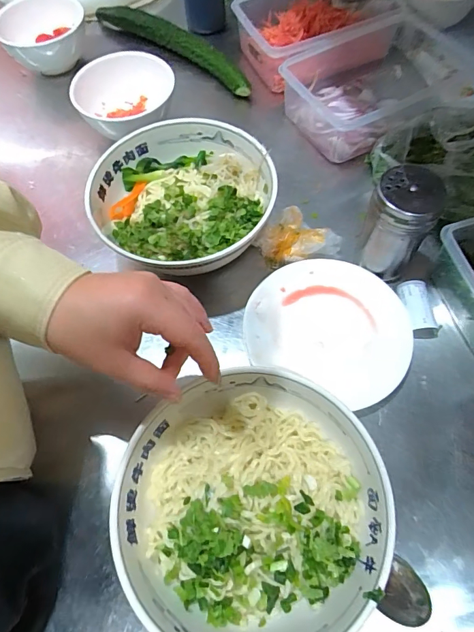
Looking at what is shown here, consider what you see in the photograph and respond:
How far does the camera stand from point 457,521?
36.5cm

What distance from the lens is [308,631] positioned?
0.285m

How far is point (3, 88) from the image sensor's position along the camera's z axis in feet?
2.342

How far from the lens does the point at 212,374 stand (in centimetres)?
27.9

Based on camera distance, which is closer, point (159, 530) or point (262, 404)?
point (159, 530)

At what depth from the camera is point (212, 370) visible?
27.7cm

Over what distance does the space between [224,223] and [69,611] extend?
384 millimetres

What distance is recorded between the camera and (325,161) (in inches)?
22.00

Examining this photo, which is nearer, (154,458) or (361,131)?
(154,458)

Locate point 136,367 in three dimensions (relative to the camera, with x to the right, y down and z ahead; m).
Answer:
(-0.067, 0.034, 0.275)

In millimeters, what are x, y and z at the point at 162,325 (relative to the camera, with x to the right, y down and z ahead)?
(-47, 6, 259)

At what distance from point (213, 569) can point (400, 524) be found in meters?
0.174

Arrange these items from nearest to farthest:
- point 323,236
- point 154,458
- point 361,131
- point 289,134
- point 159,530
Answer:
point 159,530, point 154,458, point 323,236, point 361,131, point 289,134

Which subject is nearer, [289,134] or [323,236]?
[323,236]

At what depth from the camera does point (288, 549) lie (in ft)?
1.001

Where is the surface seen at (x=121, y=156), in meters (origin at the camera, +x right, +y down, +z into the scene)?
(-0.135, -0.185, 0.478)

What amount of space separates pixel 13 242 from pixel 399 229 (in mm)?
324

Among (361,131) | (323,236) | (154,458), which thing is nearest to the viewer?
(154,458)

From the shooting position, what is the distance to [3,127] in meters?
0.775

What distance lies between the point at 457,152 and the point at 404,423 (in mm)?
325

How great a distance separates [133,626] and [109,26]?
864mm

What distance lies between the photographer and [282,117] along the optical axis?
1.996 feet

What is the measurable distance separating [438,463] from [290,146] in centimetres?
44.4
